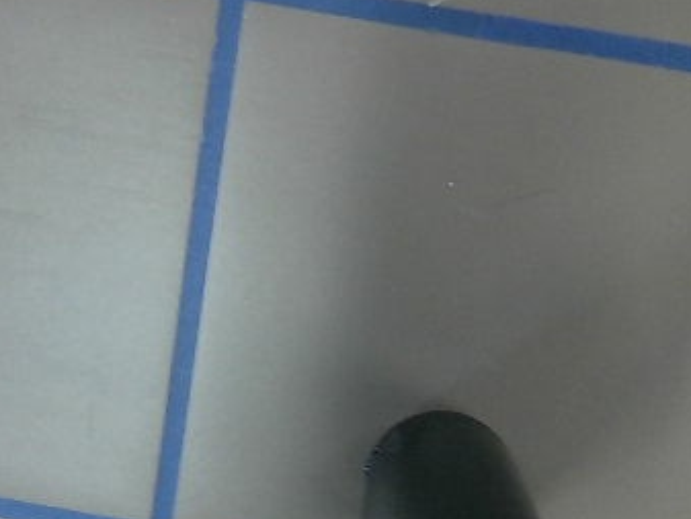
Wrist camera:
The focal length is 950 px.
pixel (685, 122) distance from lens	38.5 cm
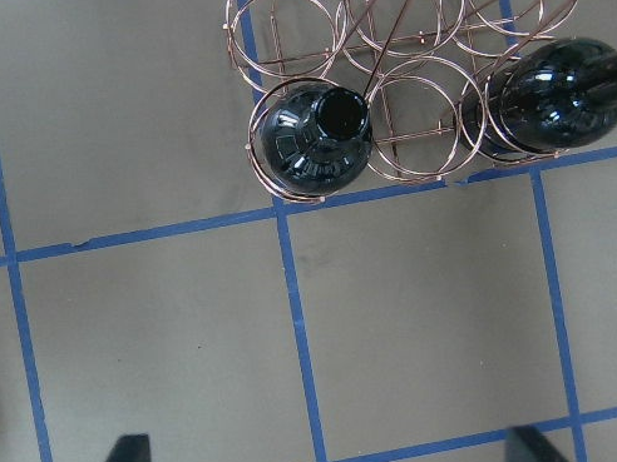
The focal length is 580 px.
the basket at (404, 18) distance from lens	53.7 cm
